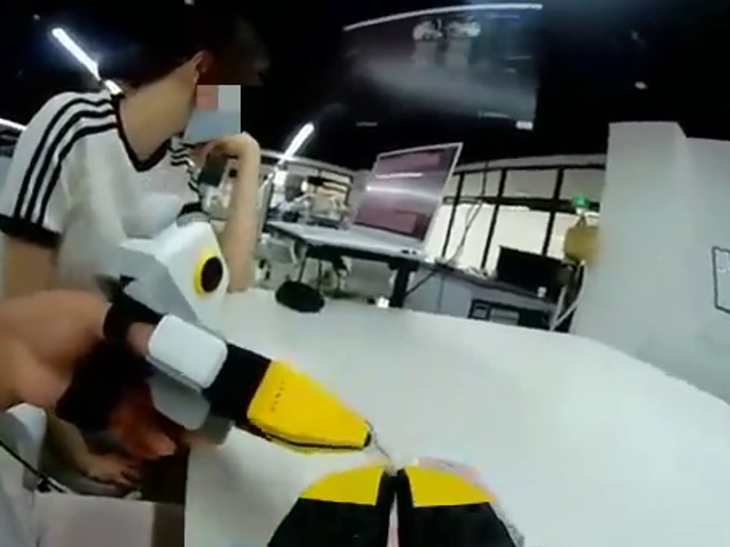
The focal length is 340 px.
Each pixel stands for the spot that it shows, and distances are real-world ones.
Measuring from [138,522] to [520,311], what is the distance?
103.19 inches

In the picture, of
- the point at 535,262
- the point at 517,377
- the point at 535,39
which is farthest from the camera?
the point at 535,262

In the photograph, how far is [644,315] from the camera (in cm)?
196.6

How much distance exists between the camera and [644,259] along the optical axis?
2.019 meters

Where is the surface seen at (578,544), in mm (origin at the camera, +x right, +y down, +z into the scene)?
(131, 163, 126)

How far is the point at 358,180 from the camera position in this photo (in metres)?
5.524

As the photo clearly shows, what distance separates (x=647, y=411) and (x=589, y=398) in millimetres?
131

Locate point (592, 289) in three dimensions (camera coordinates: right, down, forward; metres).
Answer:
(1.897, 0.087, 2.383)

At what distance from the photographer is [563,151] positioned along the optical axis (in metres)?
3.430

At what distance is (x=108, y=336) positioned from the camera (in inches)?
4.87

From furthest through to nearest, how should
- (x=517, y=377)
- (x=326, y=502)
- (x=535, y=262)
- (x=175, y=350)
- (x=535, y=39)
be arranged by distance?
(x=535, y=262), (x=535, y=39), (x=517, y=377), (x=175, y=350), (x=326, y=502)

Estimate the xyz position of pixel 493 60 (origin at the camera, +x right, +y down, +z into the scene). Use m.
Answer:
(0.261, -0.463, 0.582)

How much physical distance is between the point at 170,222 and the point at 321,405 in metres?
0.144

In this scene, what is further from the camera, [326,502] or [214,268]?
[214,268]

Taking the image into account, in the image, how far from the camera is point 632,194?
213.2 cm

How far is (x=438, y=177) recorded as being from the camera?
2.202 feet

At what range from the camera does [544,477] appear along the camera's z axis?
7.95 inches

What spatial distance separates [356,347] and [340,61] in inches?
32.01

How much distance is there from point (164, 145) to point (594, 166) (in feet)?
13.357

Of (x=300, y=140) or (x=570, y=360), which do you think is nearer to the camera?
(x=570, y=360)

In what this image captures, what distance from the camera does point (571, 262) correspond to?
7.748ft

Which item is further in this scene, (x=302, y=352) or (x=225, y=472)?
(x=302, y=352)

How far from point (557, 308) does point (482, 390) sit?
2561 millimetres
